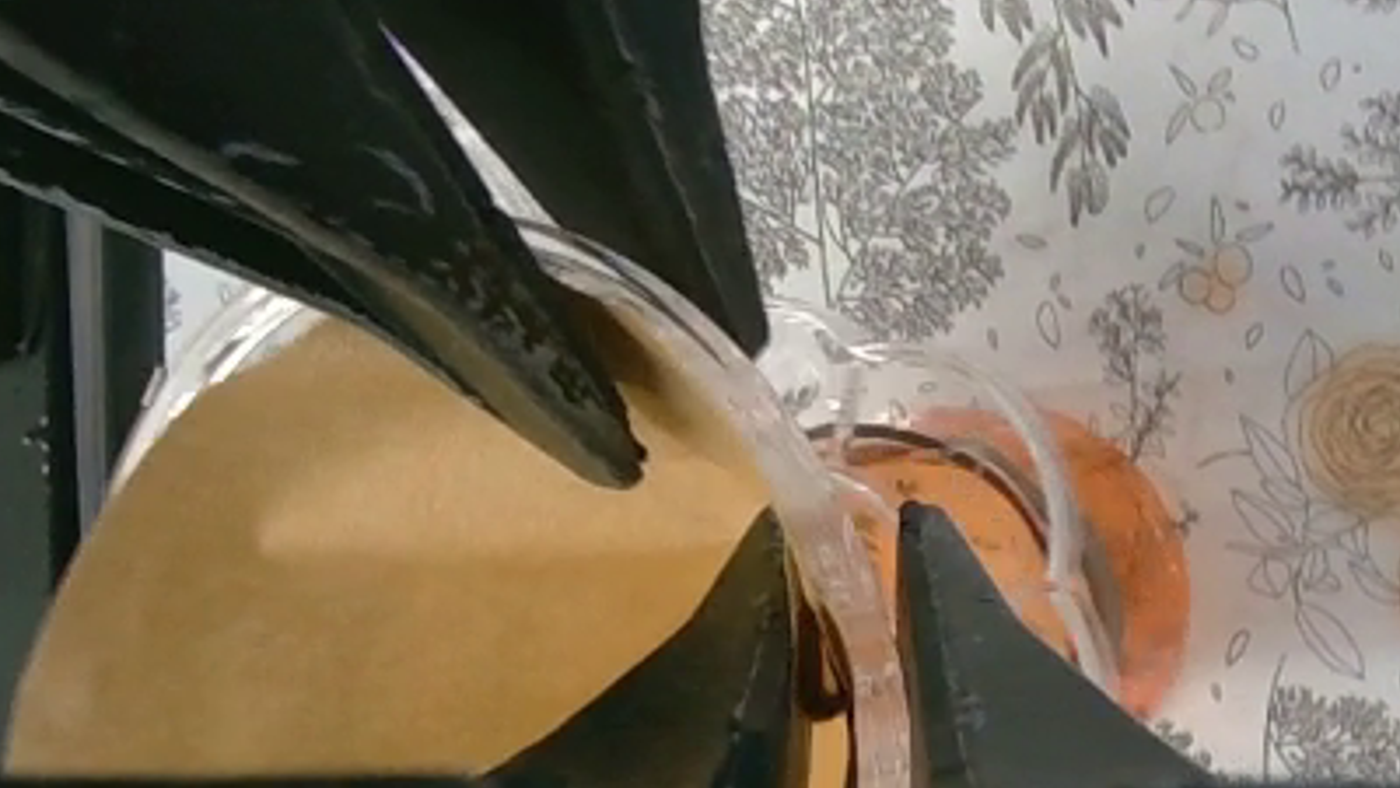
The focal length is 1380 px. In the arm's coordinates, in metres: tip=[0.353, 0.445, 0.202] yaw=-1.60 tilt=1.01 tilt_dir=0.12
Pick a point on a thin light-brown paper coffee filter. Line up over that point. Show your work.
Thin light-brown paper coffee filter: pixel (344, 579)
Going straight down, the gripper lands at: (1045, 542)
Error right in the picture ≈ -0.051 m
Error up in the picture ≈ -0.002 m
Picture right, in the arm's axes = (cos(yaw), sin(yaw)) = (cos(-1.60), sin(-1.60)) = (-0.029, -1.000)
Picture up, in the arm's axes = (-sin(yaw), cos(yaw)) = (1.000, -0.029)
Move = error right * picture right + error up * picture up = -0.051 * (-0.029, -1.000) + (-0.002) * (1.000, -0.029) = (-0.001, 0.051) m
New position = tip + move = (0.353, 0.445) + (-0.001, 0.051) = (0.352, 0.496) m
Distance to move = sqrt((-0.001)^2 + 0.051^2) = 0.051 m
Lined up before the move (within 0.02 m)? 0.051 >= 0.02, so no
